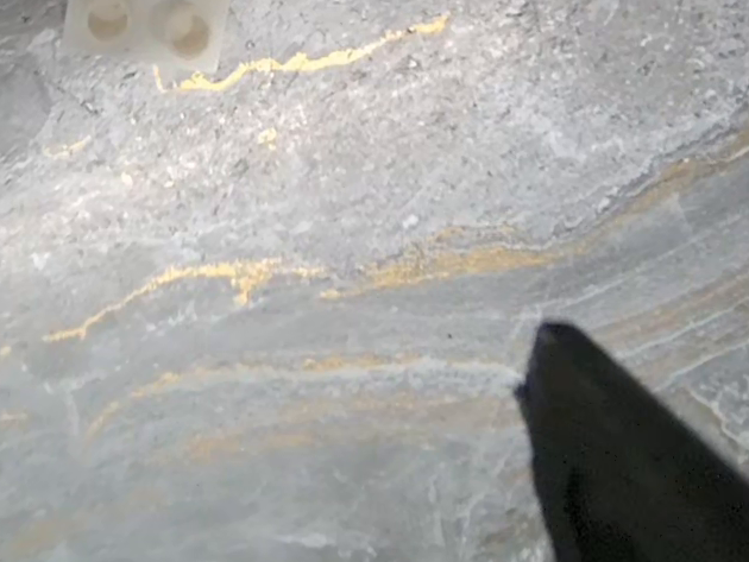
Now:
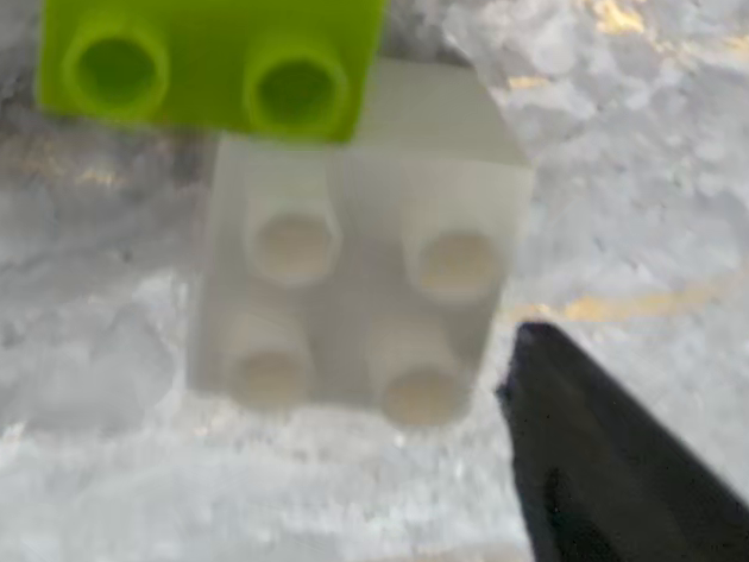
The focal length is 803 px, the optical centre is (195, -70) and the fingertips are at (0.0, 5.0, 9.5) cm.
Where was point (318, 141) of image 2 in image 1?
out of view
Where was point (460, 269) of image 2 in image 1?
out of view
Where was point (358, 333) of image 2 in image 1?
out of view
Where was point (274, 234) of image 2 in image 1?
out of view
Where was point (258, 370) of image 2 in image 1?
[103, 25]
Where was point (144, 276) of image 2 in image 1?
[35, 33]
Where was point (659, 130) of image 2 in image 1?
out of view
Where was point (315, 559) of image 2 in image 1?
[138, 268]
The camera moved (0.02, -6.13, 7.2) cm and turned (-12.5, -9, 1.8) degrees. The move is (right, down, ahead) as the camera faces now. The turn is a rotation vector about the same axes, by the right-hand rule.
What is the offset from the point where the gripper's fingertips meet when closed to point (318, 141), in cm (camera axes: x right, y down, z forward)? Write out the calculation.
In image 1: out of view, so can't triangulate
Depth ≈ 7.7 cm
Right of the camera = (x − centre x) × depth ÷ focal length = (318 − 195) × 7.7 ÷ 803 = 1.2 cm
Down from the camera = (y − centre y) × depth ÷ focal length = (141 − (-70)) × 7.7 ÷ 803 = 2.0 cm
Offset = (right, down, depth) − fingertips = (1.2, 2.0, 7.7) − (0.0, 5.0, 9.5) = (1.2, -3.0, -1.8) cm
If I closed now, would that point be between the fingertips? no
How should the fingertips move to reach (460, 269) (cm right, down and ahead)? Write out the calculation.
In image 1: out of view, so can't triangulate
Depth ≈ 8.1 cm
Right of the camera ≈ 2.7 cm
Down from the camera ≈ 3.2 cm
Offset = (right, down, depth) − fingertips = (2.7, 3.2, 8.1) − (0.0, 5.0, 9.5) = (2.7, -1.8, -1.4) cm
If I closed now, would that point be between the fingertips? no
